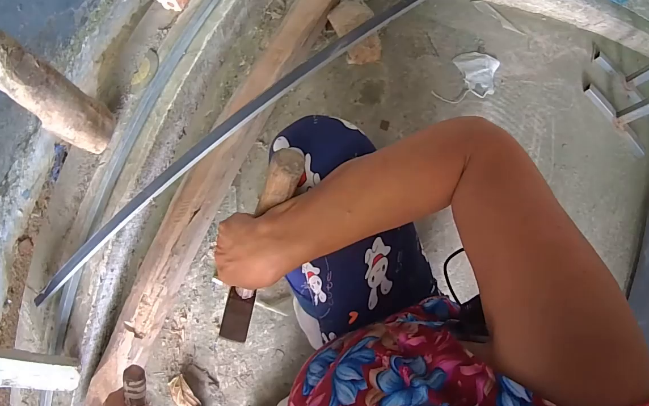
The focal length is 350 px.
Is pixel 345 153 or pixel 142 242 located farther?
pixel 142 242

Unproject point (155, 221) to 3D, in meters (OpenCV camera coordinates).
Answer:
(-0.352, 0.041, 0.674)

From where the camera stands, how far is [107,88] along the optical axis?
582 mm

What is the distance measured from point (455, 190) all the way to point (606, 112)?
880 millimetres

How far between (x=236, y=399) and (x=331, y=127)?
1.929 ft

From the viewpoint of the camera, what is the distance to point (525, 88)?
0.745 meters

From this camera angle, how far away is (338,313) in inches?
15.90

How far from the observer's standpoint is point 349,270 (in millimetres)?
362

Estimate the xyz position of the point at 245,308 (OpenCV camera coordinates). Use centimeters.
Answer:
(-9.6, 12.9, 40.7)

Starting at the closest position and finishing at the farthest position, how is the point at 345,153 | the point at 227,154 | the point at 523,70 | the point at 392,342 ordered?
1. the point at 392,342
2. the point at 345,153
3. the point at 227,154
4. the point at 523,70

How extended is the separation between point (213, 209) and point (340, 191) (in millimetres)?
400

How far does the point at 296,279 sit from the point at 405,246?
0.521 ft

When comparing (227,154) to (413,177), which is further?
(227,154)

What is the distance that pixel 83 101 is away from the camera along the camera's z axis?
45.4 cm

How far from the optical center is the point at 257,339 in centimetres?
65.3

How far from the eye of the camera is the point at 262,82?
0.618 metres

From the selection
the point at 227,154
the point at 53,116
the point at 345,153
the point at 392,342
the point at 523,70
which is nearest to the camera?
the point at 392,342

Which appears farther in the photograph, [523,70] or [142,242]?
[523,70]

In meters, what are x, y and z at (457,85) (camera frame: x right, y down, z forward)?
(0.307, -0.267, 0.734)

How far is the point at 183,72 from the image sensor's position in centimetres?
58.5

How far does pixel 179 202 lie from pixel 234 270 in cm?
33.1

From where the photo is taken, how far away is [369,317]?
1.312 feet

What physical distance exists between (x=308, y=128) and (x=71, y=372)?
0.606 metres
